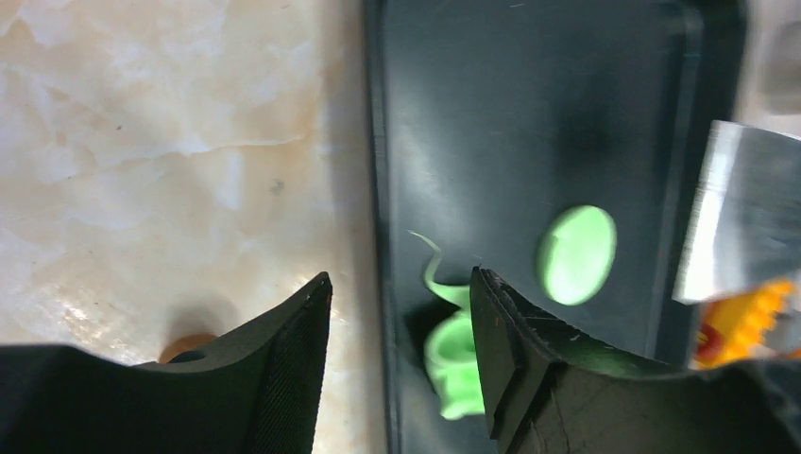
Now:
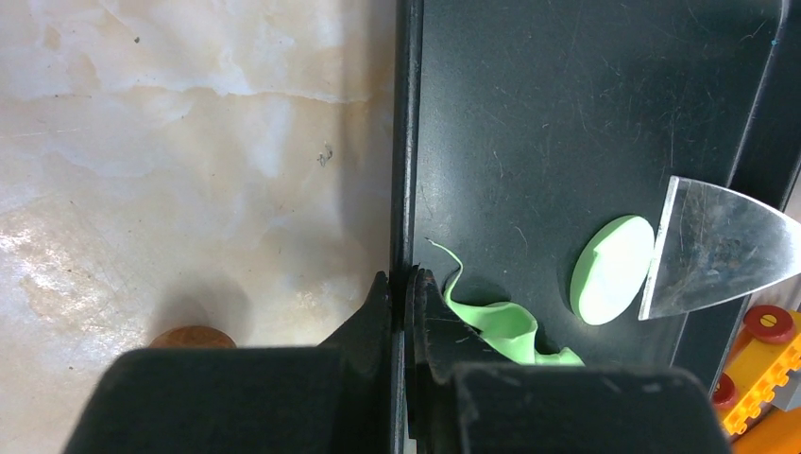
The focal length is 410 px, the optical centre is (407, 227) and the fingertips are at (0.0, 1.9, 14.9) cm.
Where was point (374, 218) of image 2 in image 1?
[327, 229]
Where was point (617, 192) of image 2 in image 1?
[568, 185]
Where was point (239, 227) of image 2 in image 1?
[218, 253]
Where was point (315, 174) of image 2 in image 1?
[270, 202]
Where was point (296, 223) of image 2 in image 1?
[263, 243]
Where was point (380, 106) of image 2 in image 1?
[313, 141]
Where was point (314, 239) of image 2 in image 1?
[280, 253]
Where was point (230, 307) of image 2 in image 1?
[222, 316]
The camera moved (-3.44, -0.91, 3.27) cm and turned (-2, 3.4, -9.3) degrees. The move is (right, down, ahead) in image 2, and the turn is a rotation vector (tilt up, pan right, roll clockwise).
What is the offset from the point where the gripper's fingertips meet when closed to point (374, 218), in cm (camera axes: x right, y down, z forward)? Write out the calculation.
Same point in image 1: (327, 229)
Lens distortion: small
Without the rotation = (327, 229) rotated by (2, -3.4, 9.3) degrees = (303, 200)
Parallax in x = 303 - 374 = -71 px
Pixels from centre = 303 - 407 = -104 px
Depth = (focal length × move right - pixels from centre × move ahead) / parallax = (410 × (-3.44) - (-104) × 3.27) / (-71) = (-1410.4 - (-340.08)) / (-71) = -1070.32 / (-71) = 15.1 cm
Right of the camera = (x - centre x) × depth / focal length = (374 - 407) × 15.1 / 410 = -1.2 cm
Down from the camera = (y - centre y) × depth / focal length = (218 - 227) × 15.1 / 410 = -0.3 cm
Offset = (right, down, depth) - fingertips = (-1.2, -0.3, 15.1) - (0.0, 1.9, 14.9) = (-1.2, -2.2, 0.2) cm
Is that point where the fingertips would close? no
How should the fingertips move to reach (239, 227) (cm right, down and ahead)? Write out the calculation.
Same point in image 1: (218, 253)
Lens distortion: small
Without the rotation = (218, 253) rotated by (2, -3.4, 9.3) degrees = (187, 205)
Parallax in x = 187 - 239 = -52 px
Pixels from centre = 187 - 407 = -220 px
Depth = (focal length × move right - pixels from centre × move ahead) / parallax = (410 × (-3.44) - (-220) × 3.27) / (-52) = (-1410.4 - (-719.4)) / (-52) = -691 / (-52) = 13.3 cm
Right of the camera = (x - centre x) × depth / focal length = (239 - 407) × 13.3 / 410 = -5.4 cm
Down from the camera = (y - centre y) × depth / focal length = (227 - 227) × 13.3 / 410 = 0.0 cm
Offset = (right, down, depth) - fingertips = (-5.4, 0.0, 13.3) - (0.0, 1.9, 14.9) = (-5.4, -1.9, -1.6) cm
Is that point where the fingertips would close? no
